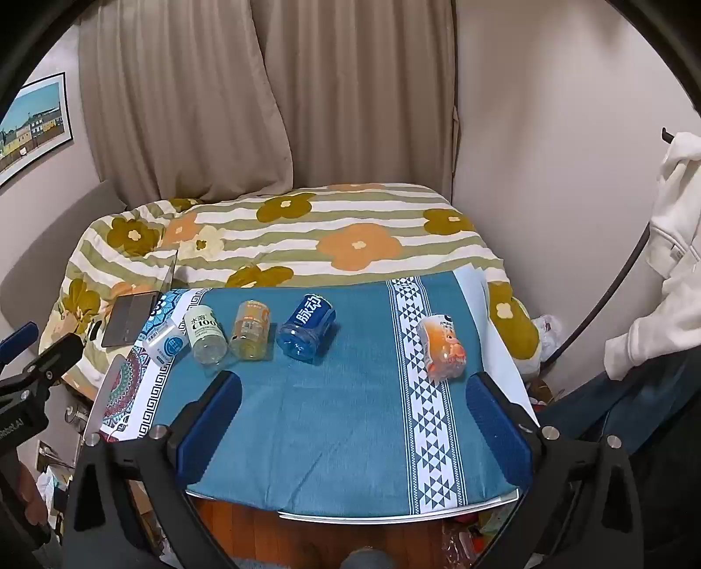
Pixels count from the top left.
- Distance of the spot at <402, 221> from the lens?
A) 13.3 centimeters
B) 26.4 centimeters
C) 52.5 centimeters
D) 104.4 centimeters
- D
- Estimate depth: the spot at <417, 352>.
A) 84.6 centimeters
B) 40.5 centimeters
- B
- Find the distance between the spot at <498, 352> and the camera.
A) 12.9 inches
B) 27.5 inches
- A
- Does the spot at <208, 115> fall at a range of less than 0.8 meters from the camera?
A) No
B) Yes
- A
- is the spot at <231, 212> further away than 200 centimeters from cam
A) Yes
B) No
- B
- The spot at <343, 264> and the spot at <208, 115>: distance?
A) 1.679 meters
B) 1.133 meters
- B
